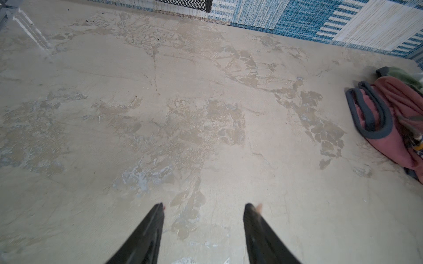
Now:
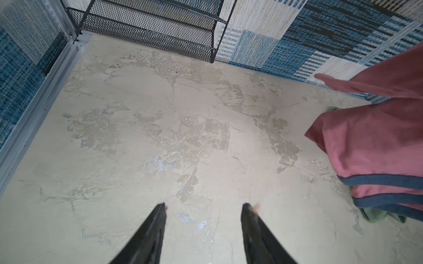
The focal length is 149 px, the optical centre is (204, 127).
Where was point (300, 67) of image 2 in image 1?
[326, 21]
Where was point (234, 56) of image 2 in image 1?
[237, 14]
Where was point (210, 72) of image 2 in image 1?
[207, 37]
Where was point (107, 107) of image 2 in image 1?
[49, 98]
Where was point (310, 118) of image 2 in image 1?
[347, 87]
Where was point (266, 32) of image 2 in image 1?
out of view
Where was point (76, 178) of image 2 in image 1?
out of view
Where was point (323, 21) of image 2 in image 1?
out of view
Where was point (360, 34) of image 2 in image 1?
out of view
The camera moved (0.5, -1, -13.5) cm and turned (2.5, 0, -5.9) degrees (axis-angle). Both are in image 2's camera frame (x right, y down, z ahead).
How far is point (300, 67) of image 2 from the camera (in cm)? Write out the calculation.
In image 1: (326, 21)
Lens distortion: small, but non-square pixels can throw off triangulation
Depth by eye ≈ 56.8 cm
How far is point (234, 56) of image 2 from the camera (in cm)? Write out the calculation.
In image 1: (237, 14)
Lens distortion: small, but non-square pixels can throw off triangulation
Depth by eye ≈ 53.5 cm
